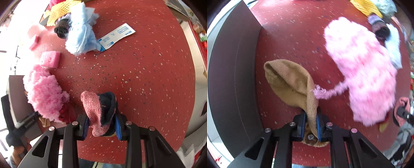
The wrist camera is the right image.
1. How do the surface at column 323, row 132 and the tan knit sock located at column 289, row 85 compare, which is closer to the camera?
The surface at column 323, row 132.
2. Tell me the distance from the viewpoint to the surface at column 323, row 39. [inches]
5.2 in.
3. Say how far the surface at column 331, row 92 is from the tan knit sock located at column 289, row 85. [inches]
2.7 in.
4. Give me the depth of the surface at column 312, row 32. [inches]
5.1 in.
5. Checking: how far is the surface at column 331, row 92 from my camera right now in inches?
5.1 in.
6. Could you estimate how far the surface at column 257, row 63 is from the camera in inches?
5.0 in.
